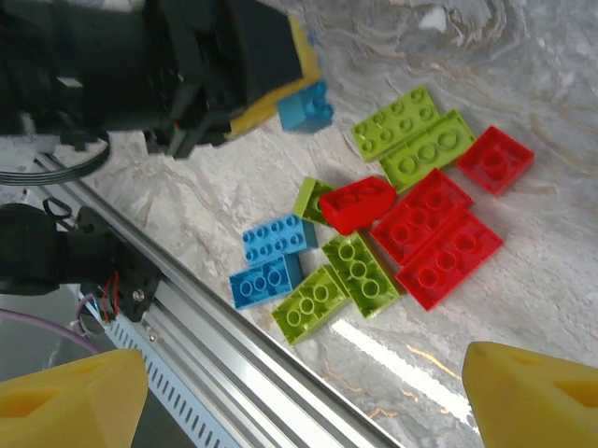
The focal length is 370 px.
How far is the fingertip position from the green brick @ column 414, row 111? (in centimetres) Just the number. 22.6
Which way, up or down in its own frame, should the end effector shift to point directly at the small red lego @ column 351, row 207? down
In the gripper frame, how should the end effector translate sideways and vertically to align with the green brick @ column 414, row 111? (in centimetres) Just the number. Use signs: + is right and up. [8.3, 3.3]
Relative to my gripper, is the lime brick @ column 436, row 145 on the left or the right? right
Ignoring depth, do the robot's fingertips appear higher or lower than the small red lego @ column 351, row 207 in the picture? lower
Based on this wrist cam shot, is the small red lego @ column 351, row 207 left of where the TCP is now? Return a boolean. false
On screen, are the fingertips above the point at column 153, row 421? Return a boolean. true
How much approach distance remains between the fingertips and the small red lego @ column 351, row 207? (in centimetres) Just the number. 16.3
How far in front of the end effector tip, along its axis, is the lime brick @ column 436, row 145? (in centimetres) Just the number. 18.7
